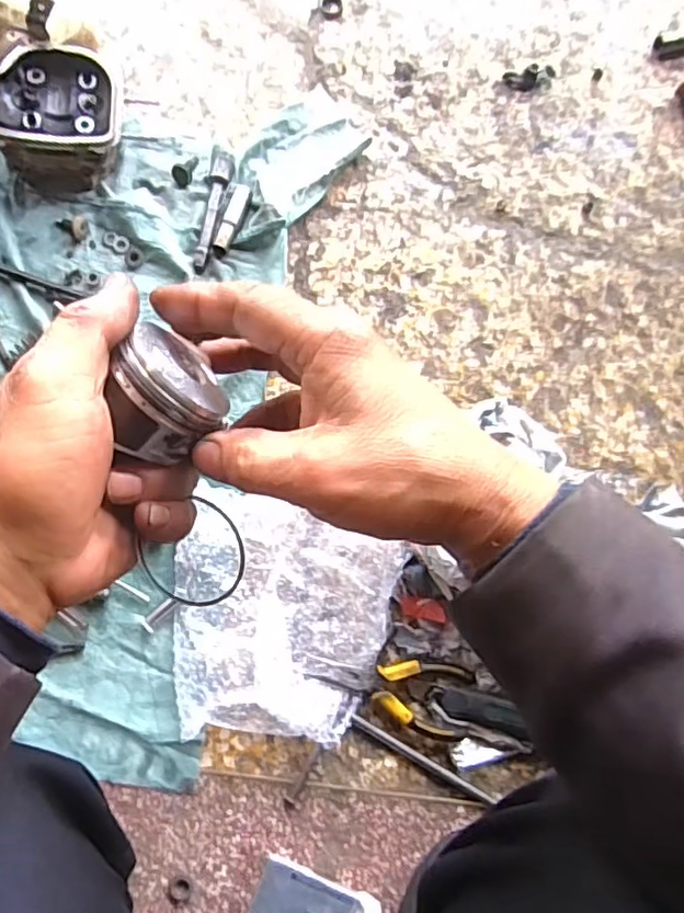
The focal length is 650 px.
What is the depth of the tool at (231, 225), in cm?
70.9
